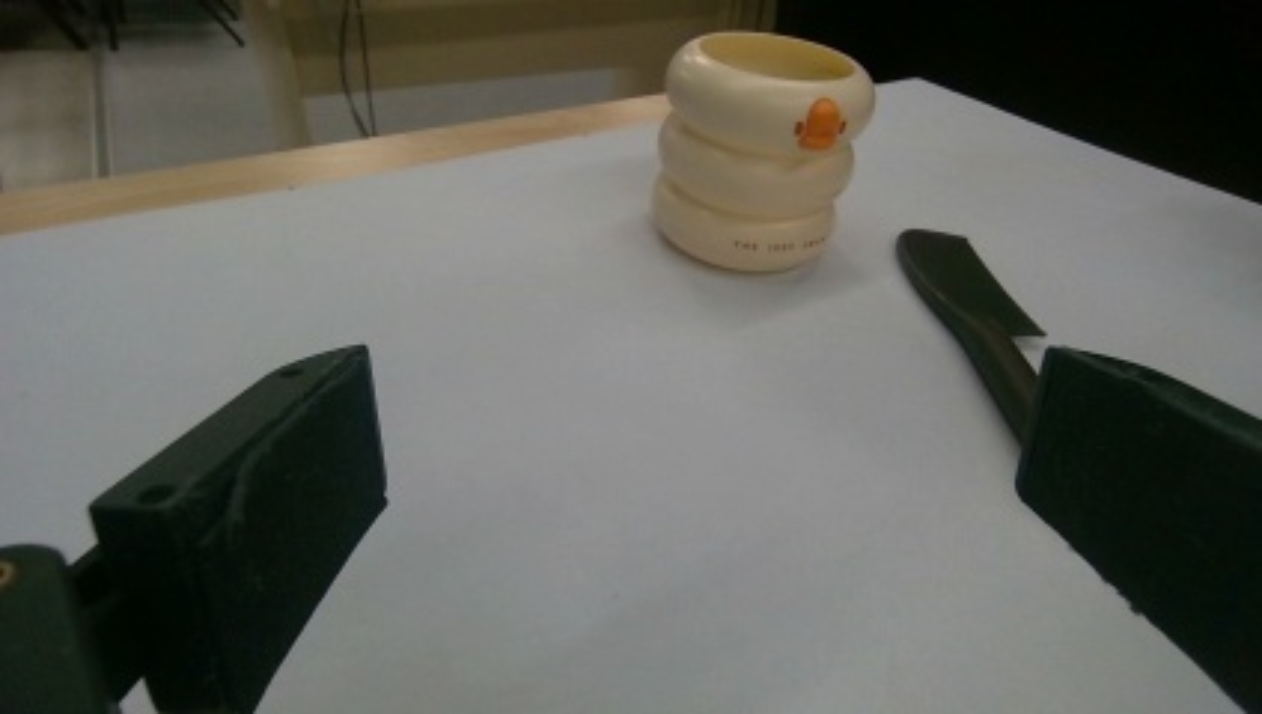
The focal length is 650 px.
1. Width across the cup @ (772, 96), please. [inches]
3.9 in.
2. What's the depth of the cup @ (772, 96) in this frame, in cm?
28.2 cm.
